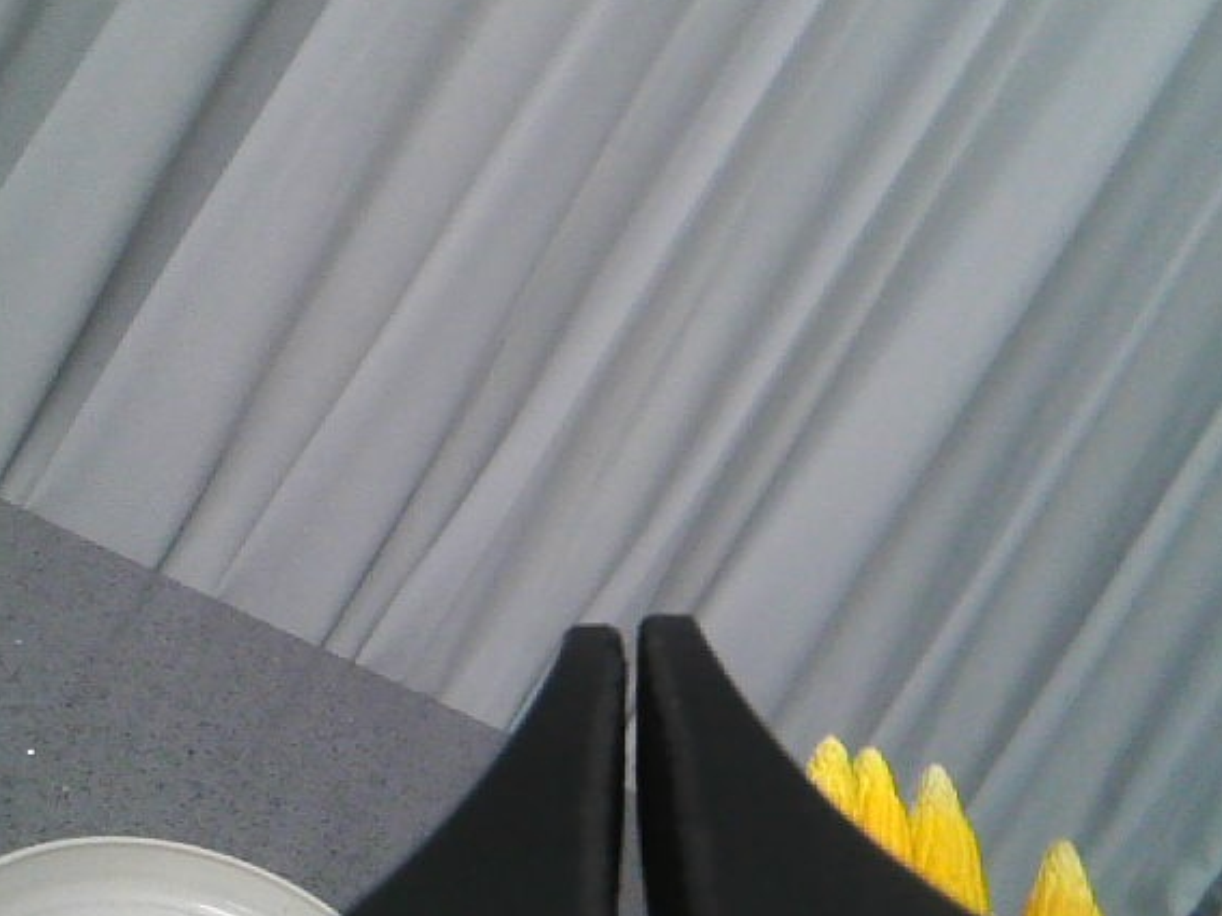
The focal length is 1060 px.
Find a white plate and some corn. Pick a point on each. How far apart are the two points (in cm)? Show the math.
White plate: at (80, 910), depth ≈ 40.5 cm
Corn: at (947, 861), depth ≈ 54.8 cm
Difference across the image ≈ 37.3 cm
Depth difference = 54.8 − 40.5 = 14.3 cm
Total distance = √(difference across the image² + depth difference²) = √(37.3² + 14.3²) = 39.9 cm
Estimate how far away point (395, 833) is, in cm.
61.8
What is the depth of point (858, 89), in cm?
79.9
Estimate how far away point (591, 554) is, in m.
0.843
